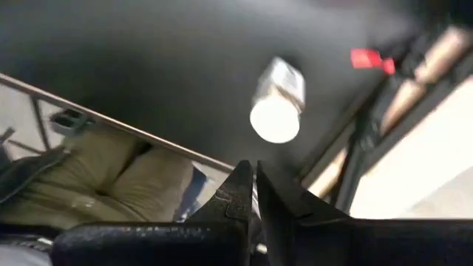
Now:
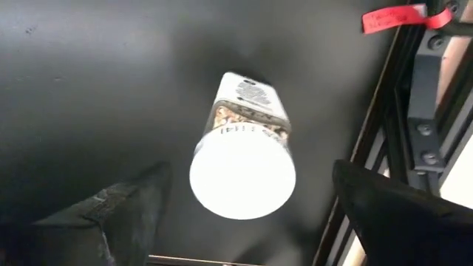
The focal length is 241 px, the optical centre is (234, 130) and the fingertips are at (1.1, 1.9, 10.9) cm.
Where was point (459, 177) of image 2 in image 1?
[393, 162]
